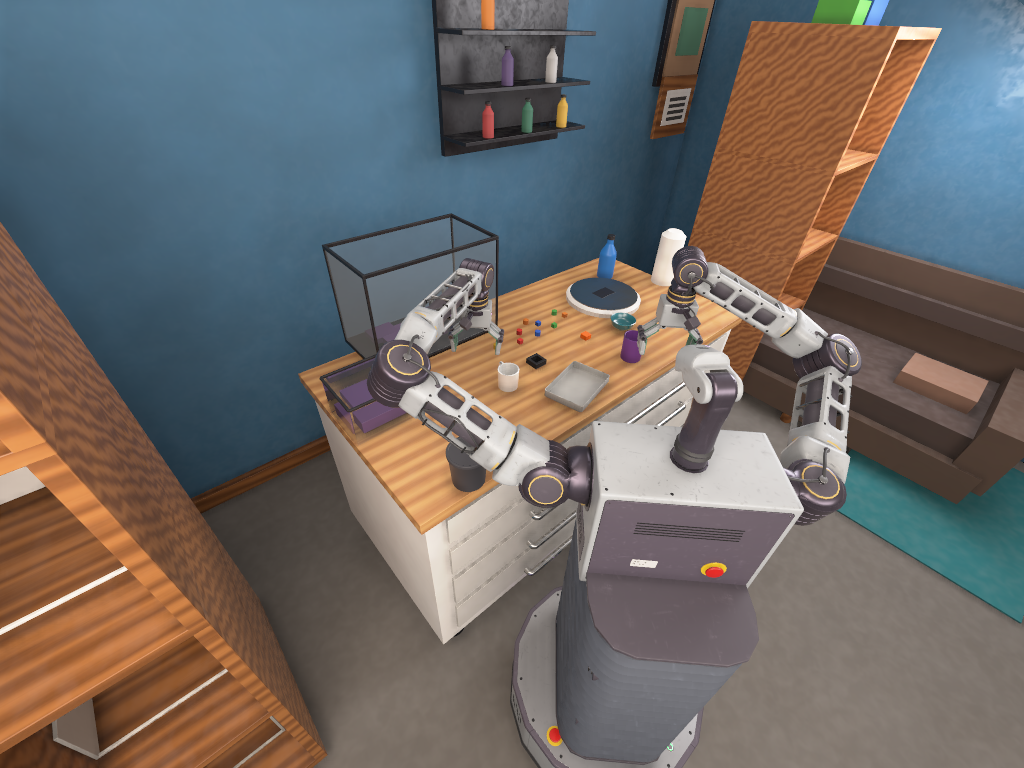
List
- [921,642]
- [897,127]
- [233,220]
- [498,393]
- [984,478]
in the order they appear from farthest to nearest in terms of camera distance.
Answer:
[897,127]
[984,478]
[921,642]
[233,220]
[498,393]

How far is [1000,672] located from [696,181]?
3019mm

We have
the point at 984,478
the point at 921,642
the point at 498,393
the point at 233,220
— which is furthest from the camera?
the point at 984,478

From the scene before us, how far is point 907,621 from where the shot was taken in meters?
1.823

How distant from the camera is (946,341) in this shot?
2.517 metres

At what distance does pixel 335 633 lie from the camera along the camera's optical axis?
172.5 centimetres

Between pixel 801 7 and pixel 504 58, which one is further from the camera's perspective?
pixel 801 7

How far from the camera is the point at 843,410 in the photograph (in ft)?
3.154

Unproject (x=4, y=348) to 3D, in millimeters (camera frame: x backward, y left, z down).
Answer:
(-551, 617, -43)

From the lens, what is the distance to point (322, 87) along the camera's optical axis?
1.622m

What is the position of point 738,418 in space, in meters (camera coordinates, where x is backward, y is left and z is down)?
(-2.725, -1.362, 0.207)

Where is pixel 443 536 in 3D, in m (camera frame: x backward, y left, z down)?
(-1.221, 0.185, 0.411)

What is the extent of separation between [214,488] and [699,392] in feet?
7.388

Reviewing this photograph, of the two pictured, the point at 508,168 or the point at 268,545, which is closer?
the point at 268,545

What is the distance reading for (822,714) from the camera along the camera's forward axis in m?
1.568

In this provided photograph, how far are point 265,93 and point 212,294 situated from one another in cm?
73.5

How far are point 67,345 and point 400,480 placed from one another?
723 millimetres

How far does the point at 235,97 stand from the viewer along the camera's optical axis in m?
1.477

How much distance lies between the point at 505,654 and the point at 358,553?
75.9cm

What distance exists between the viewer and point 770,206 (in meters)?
2.264

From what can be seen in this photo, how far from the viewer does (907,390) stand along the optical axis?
2.353 m

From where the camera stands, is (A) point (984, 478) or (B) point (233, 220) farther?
(A) point (984, 478)

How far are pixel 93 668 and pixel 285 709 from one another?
0.538 meters
